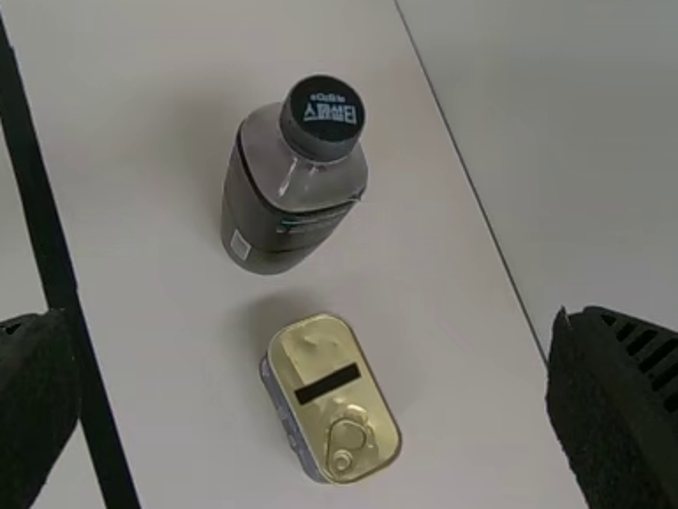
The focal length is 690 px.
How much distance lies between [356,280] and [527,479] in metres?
0.18

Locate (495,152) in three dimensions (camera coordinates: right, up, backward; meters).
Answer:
(0.119, 0.077, -0.523)

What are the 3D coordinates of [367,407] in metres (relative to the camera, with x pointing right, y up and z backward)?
(0.017, -0.093, -0.415)

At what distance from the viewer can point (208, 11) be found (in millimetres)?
538

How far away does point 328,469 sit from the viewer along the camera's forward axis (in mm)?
396

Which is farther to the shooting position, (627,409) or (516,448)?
(516,448)

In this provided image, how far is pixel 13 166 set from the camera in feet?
1.49

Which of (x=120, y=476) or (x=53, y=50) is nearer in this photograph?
(x=120, y=476)

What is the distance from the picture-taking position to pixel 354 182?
37.3cm

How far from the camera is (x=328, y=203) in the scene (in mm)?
373

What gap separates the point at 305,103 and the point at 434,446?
0.836ft

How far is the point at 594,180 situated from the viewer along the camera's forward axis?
44.2 centimetres

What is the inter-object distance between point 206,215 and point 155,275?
55 millimetres

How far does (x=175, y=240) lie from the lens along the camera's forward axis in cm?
46.7

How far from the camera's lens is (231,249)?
0.45 m

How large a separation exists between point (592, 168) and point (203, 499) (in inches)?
12.54

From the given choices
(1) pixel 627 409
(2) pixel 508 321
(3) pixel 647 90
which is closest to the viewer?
(1) pixel 627 409

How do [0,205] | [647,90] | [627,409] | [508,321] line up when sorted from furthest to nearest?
[508,321], [0,205], [647,90], [627,409]

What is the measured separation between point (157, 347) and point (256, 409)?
0.07m

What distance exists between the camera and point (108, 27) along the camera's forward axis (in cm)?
50.8

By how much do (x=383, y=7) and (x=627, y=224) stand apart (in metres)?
0.29

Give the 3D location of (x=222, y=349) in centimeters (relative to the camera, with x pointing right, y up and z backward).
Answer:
(-7.5, -6.2, -45.0)

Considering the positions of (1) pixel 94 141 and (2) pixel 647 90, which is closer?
(2) pixel 647 90
